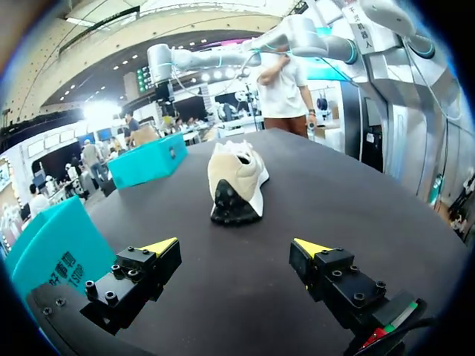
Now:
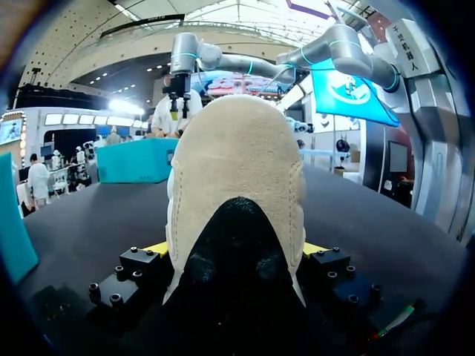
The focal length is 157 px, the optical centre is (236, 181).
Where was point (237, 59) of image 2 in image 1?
[207, 56]
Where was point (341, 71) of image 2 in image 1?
[300, 56]
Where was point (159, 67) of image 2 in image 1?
[125, 62]
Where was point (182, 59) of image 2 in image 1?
[161, 70]
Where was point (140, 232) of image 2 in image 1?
[182, 209]
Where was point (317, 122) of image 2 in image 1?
hidden
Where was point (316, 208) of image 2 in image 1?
[285, 171]
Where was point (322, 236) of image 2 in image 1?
[286, 188]
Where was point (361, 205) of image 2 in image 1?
[320, 164]
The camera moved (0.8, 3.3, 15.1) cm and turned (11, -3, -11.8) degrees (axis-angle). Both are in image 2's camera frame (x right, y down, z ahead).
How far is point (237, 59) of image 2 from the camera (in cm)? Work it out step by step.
Same point in image 1: (207, 56)
Lens distortion: too large to triangulate
Depth ≈ 55.3 cm
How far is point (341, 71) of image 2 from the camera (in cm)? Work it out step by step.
Same point in image 1: (300, 56)
Lens distortion: too large to triangulate
Depth ≈ 32.8 cm
